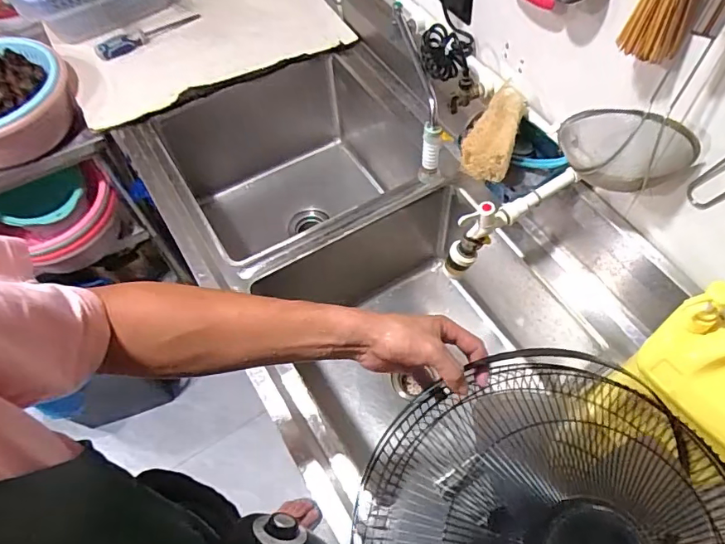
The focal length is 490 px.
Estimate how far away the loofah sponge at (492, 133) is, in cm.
81.9
